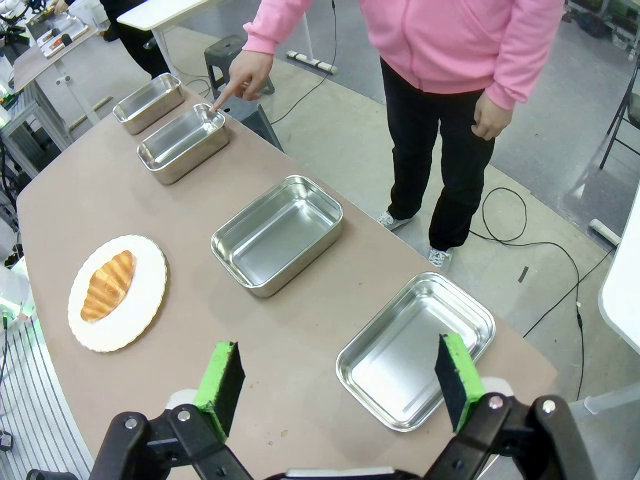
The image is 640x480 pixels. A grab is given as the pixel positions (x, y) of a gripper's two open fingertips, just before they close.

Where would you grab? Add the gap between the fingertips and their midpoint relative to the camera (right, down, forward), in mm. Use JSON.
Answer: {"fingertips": [[292, 254], [310, 279]], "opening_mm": 53, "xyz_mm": [-28, 28, 517]}

